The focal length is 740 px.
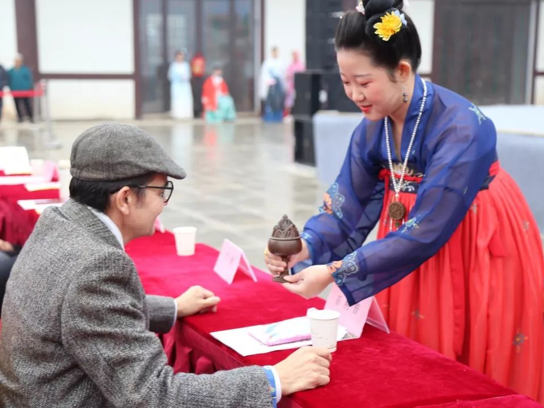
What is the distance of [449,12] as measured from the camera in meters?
18.6

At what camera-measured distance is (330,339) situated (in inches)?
63.2

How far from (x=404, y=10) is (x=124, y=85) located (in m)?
16.0

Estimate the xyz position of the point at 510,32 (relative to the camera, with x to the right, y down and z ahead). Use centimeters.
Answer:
(626, -452, 1955)

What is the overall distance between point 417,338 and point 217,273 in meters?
0.70

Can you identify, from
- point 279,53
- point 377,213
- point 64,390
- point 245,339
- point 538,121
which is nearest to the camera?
point 64,390

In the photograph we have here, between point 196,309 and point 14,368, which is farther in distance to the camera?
point 196,309

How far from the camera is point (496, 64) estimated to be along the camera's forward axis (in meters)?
19.7

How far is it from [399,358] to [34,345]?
0.76 m

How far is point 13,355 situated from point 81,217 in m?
0.30

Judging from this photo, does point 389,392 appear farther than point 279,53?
No

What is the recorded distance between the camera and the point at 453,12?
61.4 feet

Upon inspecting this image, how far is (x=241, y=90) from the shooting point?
18928 mm

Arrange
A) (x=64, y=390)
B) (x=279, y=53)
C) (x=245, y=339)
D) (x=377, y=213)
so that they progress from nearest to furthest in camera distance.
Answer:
(x=64, y=390) < (x=245, y=339) < (x=377, y=213) < (x=279, y=53)

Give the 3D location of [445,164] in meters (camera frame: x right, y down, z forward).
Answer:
(0.40, -0.09, 1.70)

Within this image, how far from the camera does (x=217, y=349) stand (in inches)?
67.7

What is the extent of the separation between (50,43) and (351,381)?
1607 centimetres

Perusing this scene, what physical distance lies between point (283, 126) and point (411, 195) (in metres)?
13.6

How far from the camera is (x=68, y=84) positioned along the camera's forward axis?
1651 centimetres

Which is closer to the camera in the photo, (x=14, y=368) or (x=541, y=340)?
(x=14, y=368)

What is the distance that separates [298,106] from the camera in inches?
345

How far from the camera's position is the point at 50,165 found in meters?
4.04

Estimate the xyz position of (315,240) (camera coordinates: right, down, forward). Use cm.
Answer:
(12, 10, 206)
